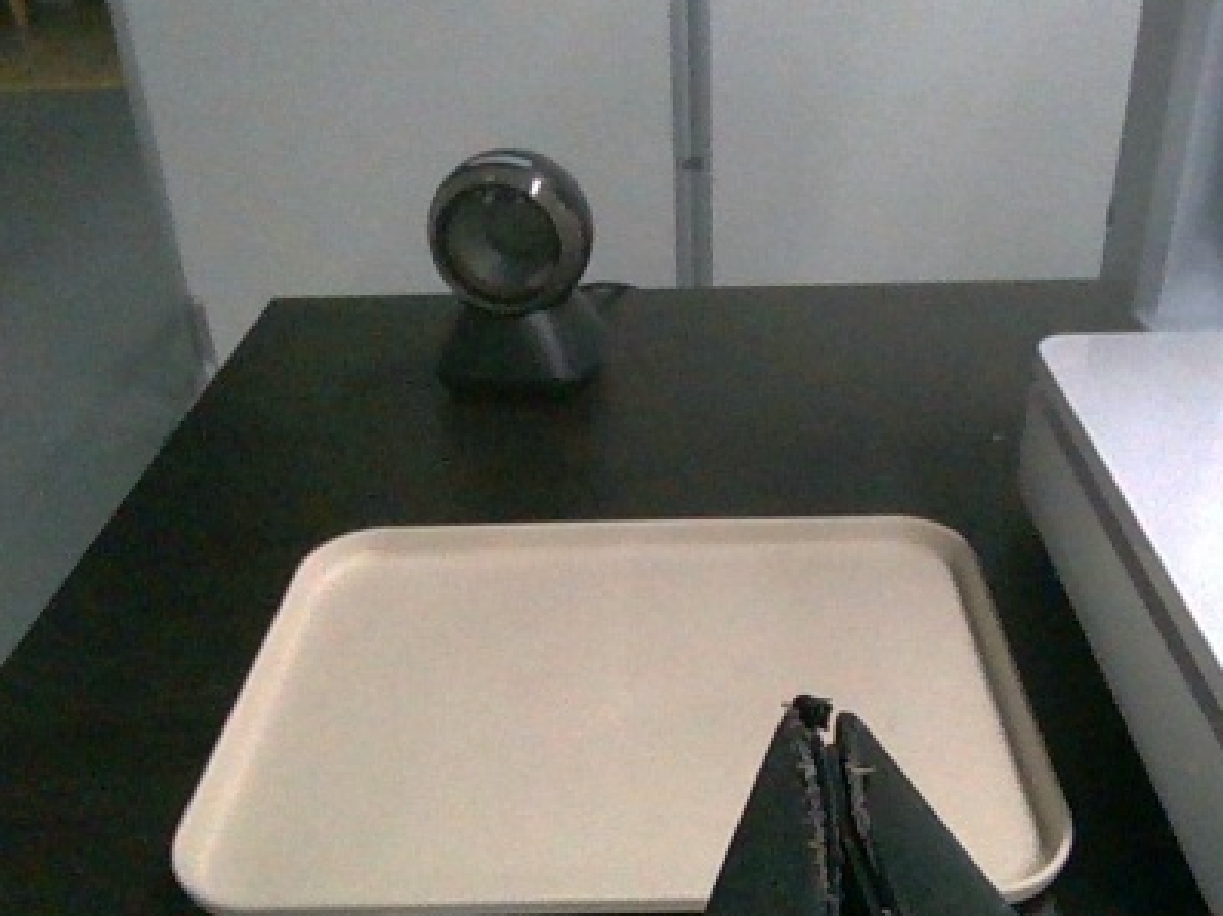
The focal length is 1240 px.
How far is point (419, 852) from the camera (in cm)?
42.1
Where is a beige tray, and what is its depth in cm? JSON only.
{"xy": [487, 717], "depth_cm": 47.9}
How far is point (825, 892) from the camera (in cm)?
7.9
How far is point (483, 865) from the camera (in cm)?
41.5
